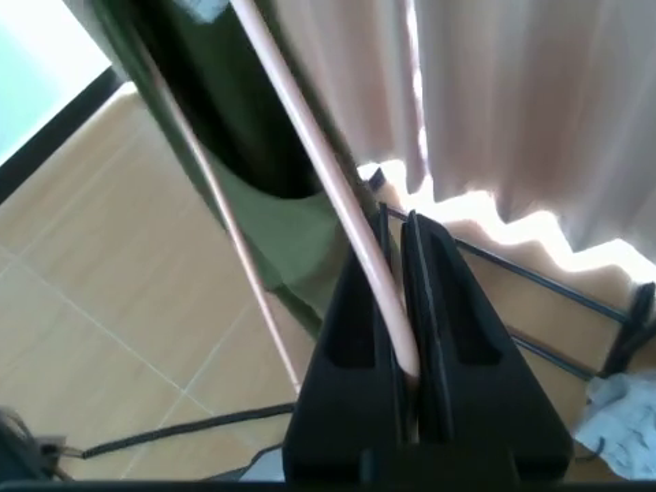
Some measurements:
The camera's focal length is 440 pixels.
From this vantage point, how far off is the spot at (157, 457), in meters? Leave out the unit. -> 1.105
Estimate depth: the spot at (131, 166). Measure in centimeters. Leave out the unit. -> 151.9
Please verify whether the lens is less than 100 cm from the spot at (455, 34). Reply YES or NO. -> YES
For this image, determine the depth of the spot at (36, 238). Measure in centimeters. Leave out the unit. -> 150.3
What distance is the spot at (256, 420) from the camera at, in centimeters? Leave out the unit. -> 107.3
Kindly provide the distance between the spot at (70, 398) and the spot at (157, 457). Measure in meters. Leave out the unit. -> 0.322
